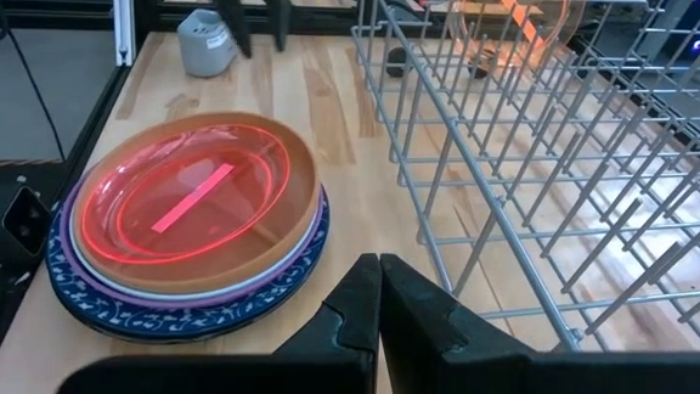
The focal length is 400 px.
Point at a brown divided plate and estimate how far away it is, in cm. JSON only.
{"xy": [198, 198], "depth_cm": 31.1}
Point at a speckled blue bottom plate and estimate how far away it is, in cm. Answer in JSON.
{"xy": [128, 321], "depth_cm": 25.1}
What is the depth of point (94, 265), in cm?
25.6
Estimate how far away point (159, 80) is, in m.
0.520
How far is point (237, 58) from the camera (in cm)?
58.0
